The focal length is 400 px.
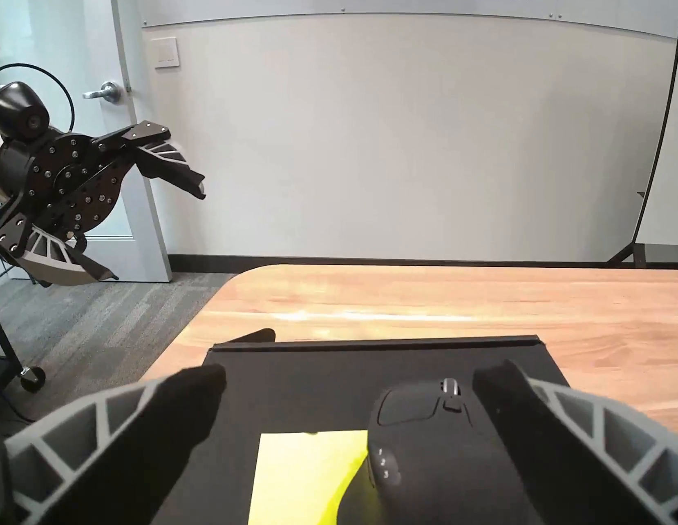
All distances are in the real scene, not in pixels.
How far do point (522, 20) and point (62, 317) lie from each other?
2.450 metres

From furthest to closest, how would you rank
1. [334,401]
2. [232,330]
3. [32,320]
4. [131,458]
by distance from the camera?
[32,320] > [232,330] > [334,401] > [131,458]

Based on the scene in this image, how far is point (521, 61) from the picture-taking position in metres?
1.551

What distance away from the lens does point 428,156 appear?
1.774m

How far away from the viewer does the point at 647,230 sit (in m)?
1.555

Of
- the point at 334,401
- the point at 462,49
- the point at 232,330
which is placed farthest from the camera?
the point at 462,49

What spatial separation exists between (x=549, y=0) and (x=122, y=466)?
1.962 metres

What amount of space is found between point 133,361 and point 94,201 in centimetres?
144.2

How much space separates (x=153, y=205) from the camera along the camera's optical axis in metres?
1.934

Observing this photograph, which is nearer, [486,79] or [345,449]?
[345,449]

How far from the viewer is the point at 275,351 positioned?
0.241m

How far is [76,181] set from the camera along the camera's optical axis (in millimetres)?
290

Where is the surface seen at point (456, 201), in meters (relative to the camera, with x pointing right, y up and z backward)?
(0.555, 0.292, -1.853)

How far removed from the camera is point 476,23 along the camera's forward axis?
59.22 inches

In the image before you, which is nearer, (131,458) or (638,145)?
(131,458)

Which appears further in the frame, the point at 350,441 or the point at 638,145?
the point at 638,145

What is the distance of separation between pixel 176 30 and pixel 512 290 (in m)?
1.760

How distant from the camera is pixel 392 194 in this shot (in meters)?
1.871

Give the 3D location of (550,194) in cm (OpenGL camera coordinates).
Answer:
(99.6, 32.6, -178.9)

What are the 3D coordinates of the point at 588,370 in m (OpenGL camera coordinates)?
(0.284, -0.123, -0.421)

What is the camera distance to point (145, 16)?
1592 millimetres

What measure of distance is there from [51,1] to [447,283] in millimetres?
2172

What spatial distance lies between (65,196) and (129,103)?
171.5 centimetres
